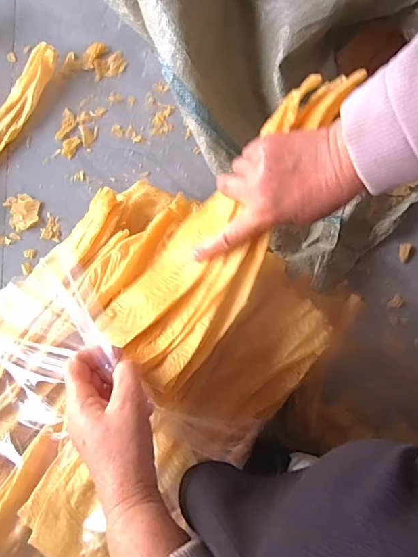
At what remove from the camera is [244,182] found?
37.1cm

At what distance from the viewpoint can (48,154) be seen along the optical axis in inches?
25.10

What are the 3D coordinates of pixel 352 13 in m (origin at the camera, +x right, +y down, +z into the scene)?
(0.192, -0.363, 0.596)

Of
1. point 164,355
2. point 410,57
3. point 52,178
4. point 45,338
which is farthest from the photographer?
point 52,178

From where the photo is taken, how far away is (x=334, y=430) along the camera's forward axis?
578 millimetres

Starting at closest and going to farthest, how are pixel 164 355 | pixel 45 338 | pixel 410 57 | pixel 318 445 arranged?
pixel 410 57
pixel 164 355
pixel 45 338
pixel 318 445

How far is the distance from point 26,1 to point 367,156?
705 millimetres

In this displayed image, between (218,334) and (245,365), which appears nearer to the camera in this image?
(218,334)

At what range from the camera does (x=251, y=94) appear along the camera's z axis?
65.8 cm

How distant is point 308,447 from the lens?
562mm

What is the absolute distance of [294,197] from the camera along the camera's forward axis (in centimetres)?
35.2

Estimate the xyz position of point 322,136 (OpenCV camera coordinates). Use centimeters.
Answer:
(8.9, -11.4, 35.1)

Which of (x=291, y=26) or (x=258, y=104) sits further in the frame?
(x=258, y=104)

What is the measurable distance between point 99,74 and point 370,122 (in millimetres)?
514

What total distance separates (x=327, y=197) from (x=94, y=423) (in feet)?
0.818

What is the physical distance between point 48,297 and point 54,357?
85 mm

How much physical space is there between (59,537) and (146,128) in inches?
21.83

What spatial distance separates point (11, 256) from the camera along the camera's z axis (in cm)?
59.1

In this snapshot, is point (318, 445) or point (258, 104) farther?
point (258, 104)

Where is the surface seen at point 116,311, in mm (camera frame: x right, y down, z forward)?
(-95, 33, 427)

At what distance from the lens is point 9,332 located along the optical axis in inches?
17.88

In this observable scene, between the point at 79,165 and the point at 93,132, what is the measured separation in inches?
2.42

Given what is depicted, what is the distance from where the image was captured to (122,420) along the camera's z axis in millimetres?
307
